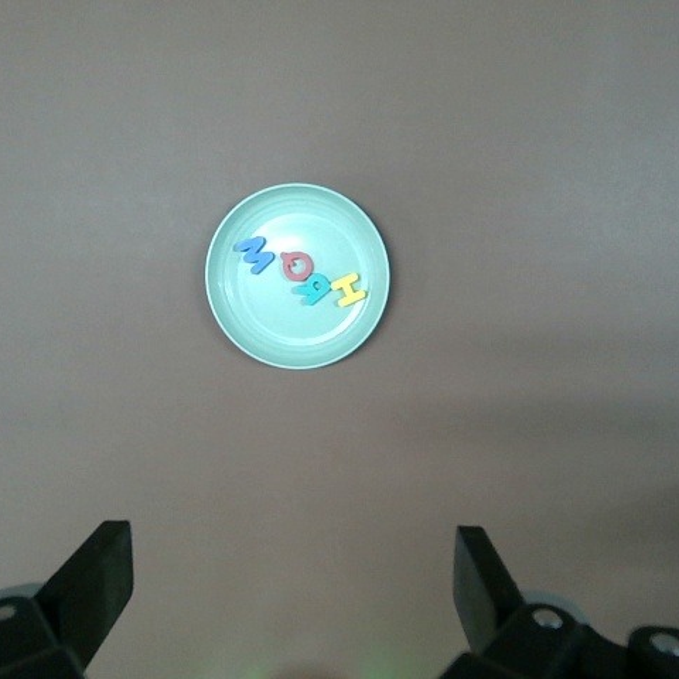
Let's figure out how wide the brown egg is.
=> not in this picture
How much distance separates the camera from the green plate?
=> 61.3 cm
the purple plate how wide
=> not in frame
